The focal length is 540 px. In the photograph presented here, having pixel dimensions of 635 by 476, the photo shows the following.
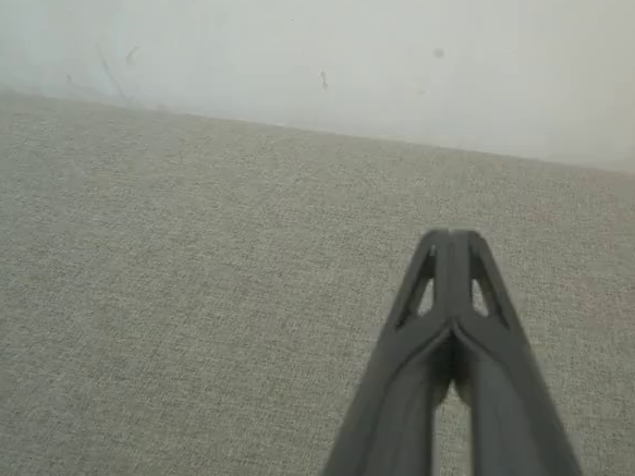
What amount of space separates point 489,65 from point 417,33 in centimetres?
7.9

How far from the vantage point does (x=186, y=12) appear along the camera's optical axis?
1.940ft

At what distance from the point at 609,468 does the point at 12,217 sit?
1.200 feet

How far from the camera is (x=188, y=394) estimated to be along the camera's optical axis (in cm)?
26.8

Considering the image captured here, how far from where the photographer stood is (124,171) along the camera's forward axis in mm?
422

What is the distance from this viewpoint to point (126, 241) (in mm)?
355

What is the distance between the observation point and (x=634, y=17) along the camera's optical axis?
419mm

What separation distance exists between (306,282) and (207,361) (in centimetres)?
6.5

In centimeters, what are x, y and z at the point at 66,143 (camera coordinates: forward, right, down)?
(46.8, -19.1, -7.6)

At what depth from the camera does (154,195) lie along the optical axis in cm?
39.4

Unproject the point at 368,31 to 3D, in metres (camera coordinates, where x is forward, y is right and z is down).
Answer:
(0.527, 0.048, -0.207)

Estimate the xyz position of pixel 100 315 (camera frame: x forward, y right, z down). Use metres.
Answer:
(0.309, -0.106, 0.037)

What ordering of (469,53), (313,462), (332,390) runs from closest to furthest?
1. (313,462)
2. (332,390)
3. (469,53)

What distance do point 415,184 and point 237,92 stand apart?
314 millimetres

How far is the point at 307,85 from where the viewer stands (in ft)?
1.952

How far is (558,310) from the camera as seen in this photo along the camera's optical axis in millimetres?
285

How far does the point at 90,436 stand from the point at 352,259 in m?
0.147

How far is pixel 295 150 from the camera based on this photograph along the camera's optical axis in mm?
447

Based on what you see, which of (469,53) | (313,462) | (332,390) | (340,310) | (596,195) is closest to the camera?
(313,462)

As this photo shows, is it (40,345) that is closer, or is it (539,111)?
(40,345)

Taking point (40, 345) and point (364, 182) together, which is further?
point (364, 182)

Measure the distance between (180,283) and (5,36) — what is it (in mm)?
543
